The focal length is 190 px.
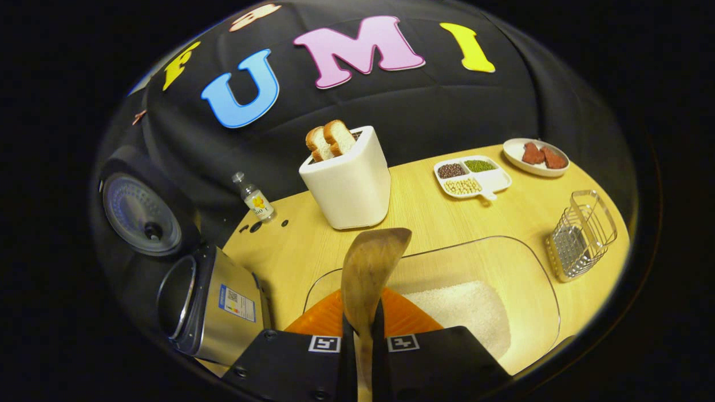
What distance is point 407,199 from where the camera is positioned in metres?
0.384

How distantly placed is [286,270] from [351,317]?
0.296 meters

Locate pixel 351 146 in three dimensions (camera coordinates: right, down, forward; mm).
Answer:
(-11, -114, 325)

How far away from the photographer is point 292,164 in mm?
605

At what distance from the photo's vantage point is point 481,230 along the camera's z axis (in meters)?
0.245

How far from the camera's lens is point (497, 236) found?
22.1 centimetres

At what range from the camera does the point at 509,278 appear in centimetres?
15.8

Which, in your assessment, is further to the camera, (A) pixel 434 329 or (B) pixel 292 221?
(B) pixel 292 221

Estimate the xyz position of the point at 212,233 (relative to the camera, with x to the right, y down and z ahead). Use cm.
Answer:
(-76.2, 17.9, 72.8)

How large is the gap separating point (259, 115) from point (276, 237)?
44.2cm

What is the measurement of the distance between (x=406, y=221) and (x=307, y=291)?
0.229m

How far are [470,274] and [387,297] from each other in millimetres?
163

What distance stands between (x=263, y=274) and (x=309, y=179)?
0.258 metres

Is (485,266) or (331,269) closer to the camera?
(485,266)

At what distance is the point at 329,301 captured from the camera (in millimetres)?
100

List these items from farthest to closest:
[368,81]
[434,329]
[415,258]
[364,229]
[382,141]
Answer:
[382,141]
[368,81]
[364,229]
[415,258]
[434,329]

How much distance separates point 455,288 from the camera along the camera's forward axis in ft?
0.578

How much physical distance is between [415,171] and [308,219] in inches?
12.30

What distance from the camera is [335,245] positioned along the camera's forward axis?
344 mm

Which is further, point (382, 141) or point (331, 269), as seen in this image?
point (382, 141)

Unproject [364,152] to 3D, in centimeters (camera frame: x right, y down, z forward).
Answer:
(1.1, -8.8, 28.5)

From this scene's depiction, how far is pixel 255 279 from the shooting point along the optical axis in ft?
0.810

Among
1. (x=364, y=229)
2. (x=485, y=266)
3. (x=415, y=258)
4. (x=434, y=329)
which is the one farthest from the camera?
(x=364, y=229)
